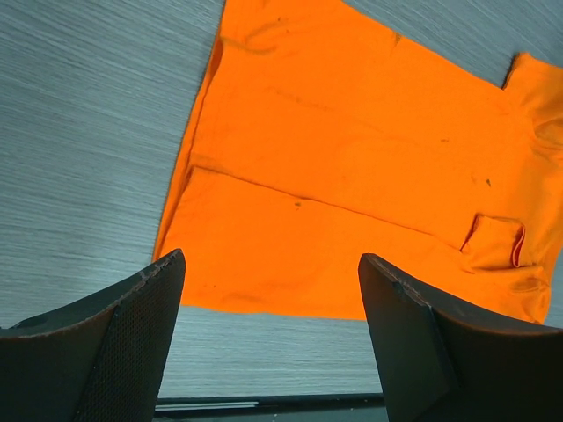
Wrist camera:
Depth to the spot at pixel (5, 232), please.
Its depth is about 242 mm.
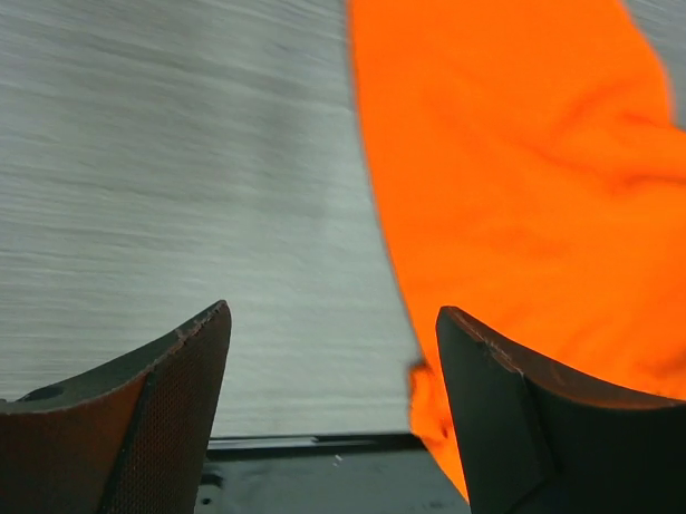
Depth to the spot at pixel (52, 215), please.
Its depth is about 219 mm.
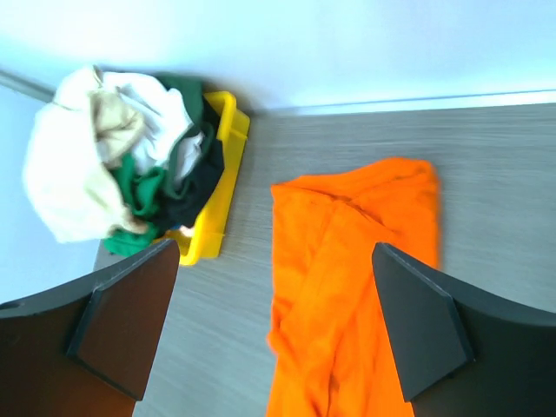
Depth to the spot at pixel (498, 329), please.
Its depth is about 65 mm.
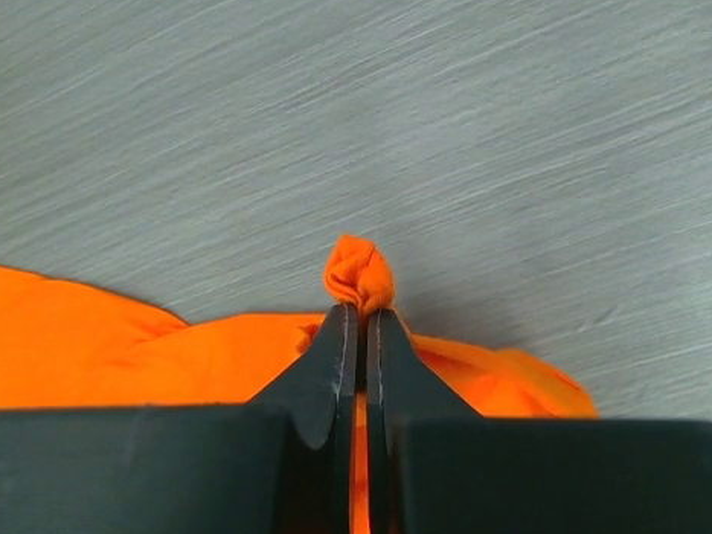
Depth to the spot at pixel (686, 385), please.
Its depth is about 346 mm.
